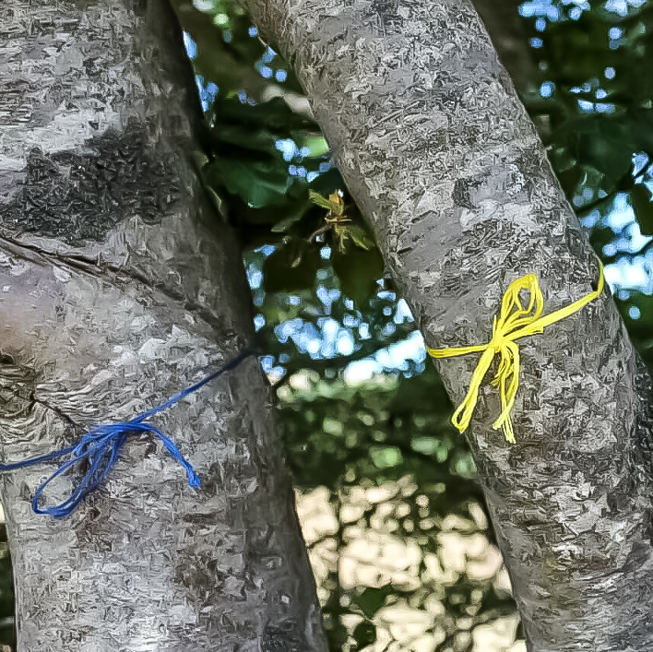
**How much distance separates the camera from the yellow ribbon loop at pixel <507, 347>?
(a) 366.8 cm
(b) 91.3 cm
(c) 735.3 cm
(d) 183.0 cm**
(b) 91.3 cm

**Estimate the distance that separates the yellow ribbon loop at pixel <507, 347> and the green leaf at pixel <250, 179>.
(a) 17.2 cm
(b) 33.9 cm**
(b) 33.9 cm

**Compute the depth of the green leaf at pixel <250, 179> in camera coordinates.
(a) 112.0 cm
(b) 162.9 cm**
(a) 112.0 cm

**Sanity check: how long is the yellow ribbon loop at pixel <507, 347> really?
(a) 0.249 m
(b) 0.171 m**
(b) 0.171 m

